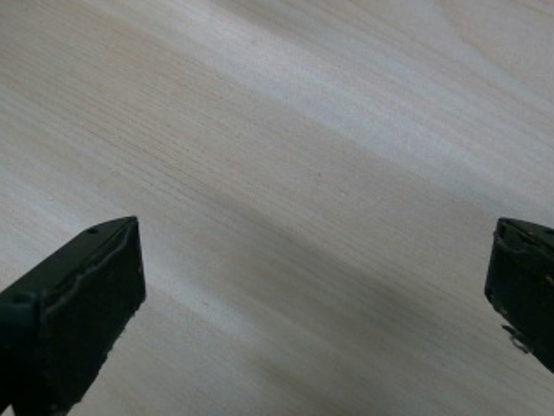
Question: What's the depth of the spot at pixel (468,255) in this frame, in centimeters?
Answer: 13.0

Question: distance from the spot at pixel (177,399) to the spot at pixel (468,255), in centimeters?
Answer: 11.4

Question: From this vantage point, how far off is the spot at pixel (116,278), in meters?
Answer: 0.079

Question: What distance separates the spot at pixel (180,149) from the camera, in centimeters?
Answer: 14.2

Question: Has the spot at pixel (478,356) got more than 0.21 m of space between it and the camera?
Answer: no

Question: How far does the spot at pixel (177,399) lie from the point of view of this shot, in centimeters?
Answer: 13.3

